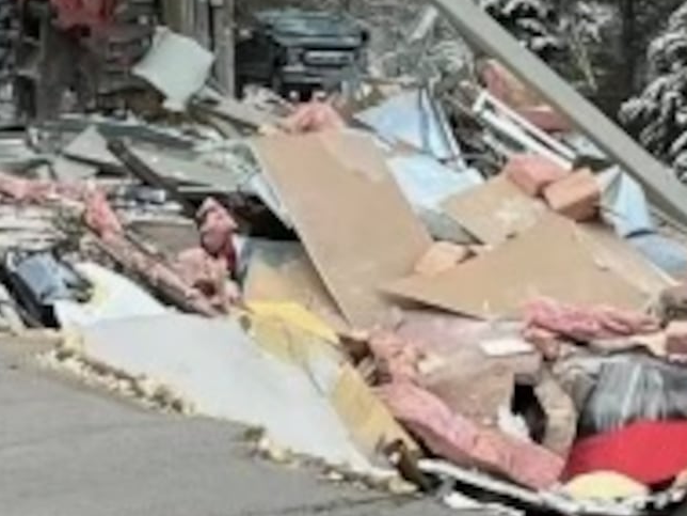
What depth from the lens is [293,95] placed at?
3081cm

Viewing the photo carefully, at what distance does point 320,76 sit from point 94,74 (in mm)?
14733

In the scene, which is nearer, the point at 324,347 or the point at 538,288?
the point at 324,347

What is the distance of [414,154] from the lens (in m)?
14.7

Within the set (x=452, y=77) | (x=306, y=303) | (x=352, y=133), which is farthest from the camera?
(x=452, y=77)

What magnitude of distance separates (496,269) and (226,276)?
1.56m

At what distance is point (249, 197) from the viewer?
13395 mm

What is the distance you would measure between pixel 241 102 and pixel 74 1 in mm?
3504

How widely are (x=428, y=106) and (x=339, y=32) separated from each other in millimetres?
20534

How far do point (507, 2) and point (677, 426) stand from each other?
23.4 meters

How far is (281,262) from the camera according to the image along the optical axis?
40.3 feet

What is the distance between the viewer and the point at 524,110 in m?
16.6

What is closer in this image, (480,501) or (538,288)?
(480,501)

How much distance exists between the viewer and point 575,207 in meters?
12.8

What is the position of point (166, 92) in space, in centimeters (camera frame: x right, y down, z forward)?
(-161, -150, 1892)

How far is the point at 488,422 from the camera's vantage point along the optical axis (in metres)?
9.62

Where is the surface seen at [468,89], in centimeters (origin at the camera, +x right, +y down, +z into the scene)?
(103, -139, 1710)

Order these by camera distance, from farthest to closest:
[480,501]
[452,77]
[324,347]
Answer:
[452,77] > [324,347] > [480,501]

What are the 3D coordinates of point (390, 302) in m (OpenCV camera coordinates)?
(0.27, 0.25, 11.68)

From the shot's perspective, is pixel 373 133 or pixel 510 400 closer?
pixel 510 400

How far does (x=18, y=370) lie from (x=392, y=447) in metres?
1.82

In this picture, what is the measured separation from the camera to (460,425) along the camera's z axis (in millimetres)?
8725

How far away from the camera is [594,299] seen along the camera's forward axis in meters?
11.8
